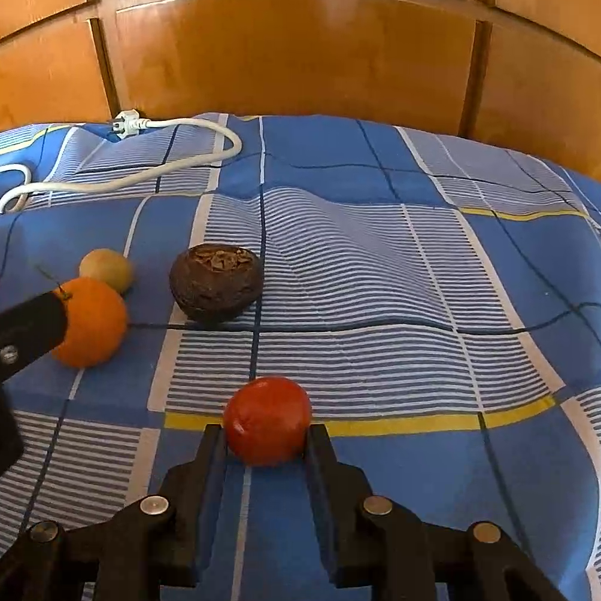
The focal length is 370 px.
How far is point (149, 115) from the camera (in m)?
0.33
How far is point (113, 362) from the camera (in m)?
0.15
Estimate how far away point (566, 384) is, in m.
0.12
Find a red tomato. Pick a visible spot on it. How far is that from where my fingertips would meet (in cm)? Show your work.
Where the fingertips would meet: at (267, 438), depth ~ 12.9 cm
Red tomato: at (268, 421), depth ~ 11.2 cm
Forward = object depth - fingertip depth = 11.2 - 12.9 = -1.7 cm
Right of the fingertips ~ 0.0 cm
Down from the fingertips ~ -1.1 cm
Distance = sqrt(forward**2 + right**2 + down**2) = sqrt((-1.7)**2 + 0.0**2 + (-1.1)**2) = 2.0 cm
